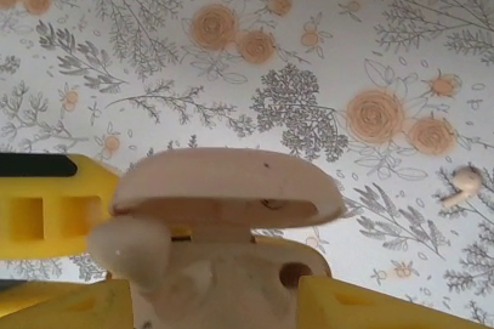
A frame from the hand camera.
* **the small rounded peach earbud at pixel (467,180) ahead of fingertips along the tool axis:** 8 inches.
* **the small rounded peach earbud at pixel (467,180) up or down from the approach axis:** Down.
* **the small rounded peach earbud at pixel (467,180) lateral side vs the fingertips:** Right.
